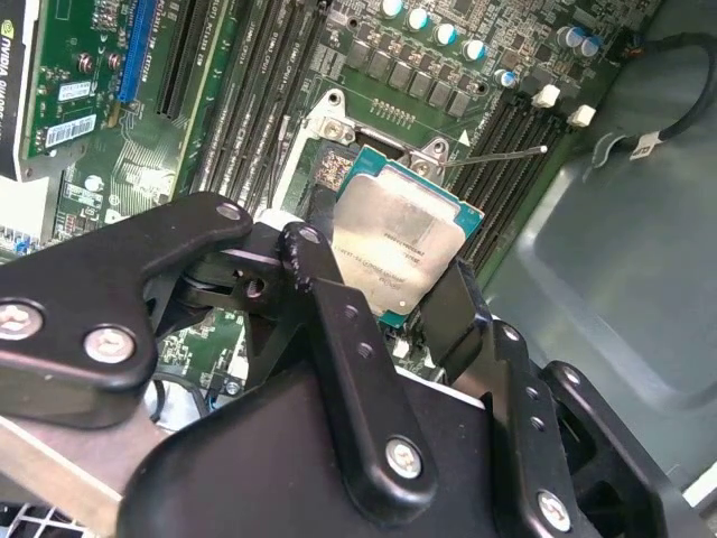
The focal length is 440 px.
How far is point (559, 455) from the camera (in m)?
0.081
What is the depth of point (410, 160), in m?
0.218
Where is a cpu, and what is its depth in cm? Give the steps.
Pixel: (402, 246)
Edges: (334, 207), (443, 273)
Span in the image = √((443 − 334)² + (273 − 207)²) = 127 px
Actual span ≈ 4.4 cm
Distance = focal length × actual span / span in the image = 440 × 4.4 / 127 = 15.2 cm
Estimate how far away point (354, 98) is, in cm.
20.7
